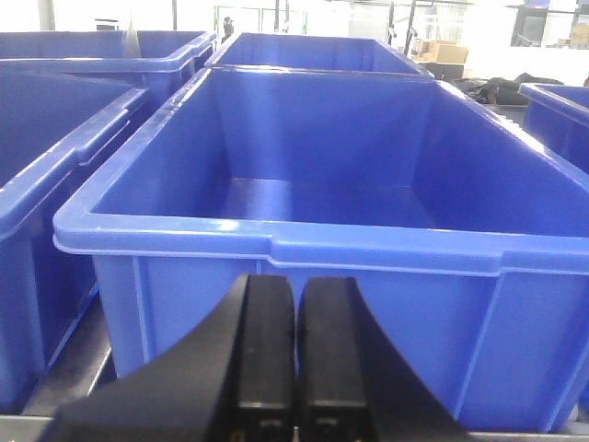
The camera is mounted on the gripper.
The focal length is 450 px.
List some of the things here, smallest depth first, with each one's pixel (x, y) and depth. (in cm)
1. blue plastic bin: [467, 240], 24.5 cm
2. blue plastic bin: [55, 131], 54.7 cm
3. blue plastic bin: [558, 116], 56.9 cm
4. blue plastic bin: [79, 56], 84.1 cm
5. blue plastic bin: [242, 49], 101.4 cm

